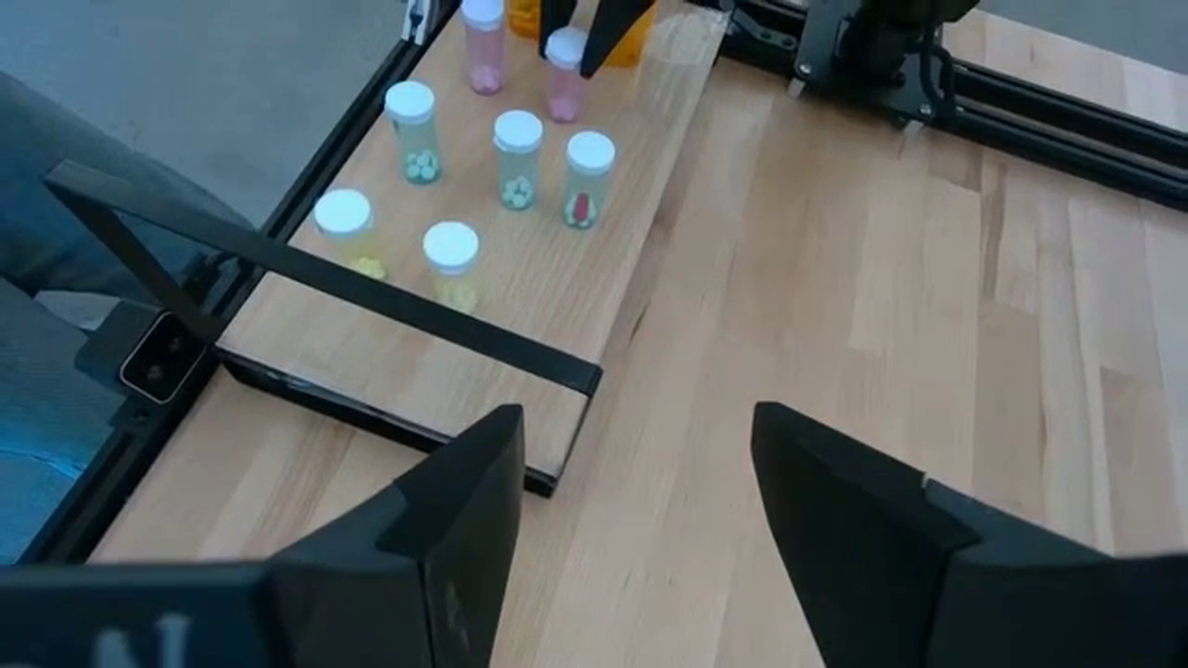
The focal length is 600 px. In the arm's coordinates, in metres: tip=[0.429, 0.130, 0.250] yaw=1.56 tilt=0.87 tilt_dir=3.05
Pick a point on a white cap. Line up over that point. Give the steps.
White cap: pixel (411, 95)
Where the gripper would land: (565, 587)
Error right in the picture: about -0.100 m
Error up in the picture: about 0.240 m
Picture right, in the arm's axes = (cos(yaw), sin(yaw)) = (cos(1.56), sin(1.56)) = (0.011, 1.000)
Picture up, in the arm's axes = (-sin(yaw), cos(yaw)) = (-1.000, 0.011)
Move = error right * picture right + error up * picture up = -0.100 * (0.011, 1.000) + 0.240 * (-1.000, 0.011) = (-0.241, -0.097) m
Target = tip + move = (0.429, 0.130) + (-0.241, -0.097) = (0.188, 0.033) m
Length of the move = sqrt((-0.241)^2 + (-0.097)^2) = 0.260 m
Lined up already (within 0.02 m)? 0.260 >= 0.02, so no
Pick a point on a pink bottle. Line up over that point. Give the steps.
Pink bottle: pixel (485, 54)
Where the gripper would land: (565, 587)
Error right in the picture: about -0.067 m
Error up in the picture: about 0.316 m
Picture right, in the arm's axes = (cos(yaw), sin(yaw)) = (cos(1.56), sin(1.56)) = (0.011, 1.000)
Picture up, in the arm's axes = (-sin(yaw), cos(yaw)) = (-1.000, 0.011)
Move = error right * picture right + error up * picture up = -0.067 * (0.011, 1.000) + 0.316 * (-1.000, 0.011) = (-0.317, -0.064) m
Target = tip + move = (0.429, 0.130) + (-0.317, -0.064) = (0.112, 0.066) m
Length of the move = sqrt((-0.317)^2 + (-0.064)^2) = 0.323 m
Lined up already (within 0.02 m)? 0.323 >= 0.02, so no
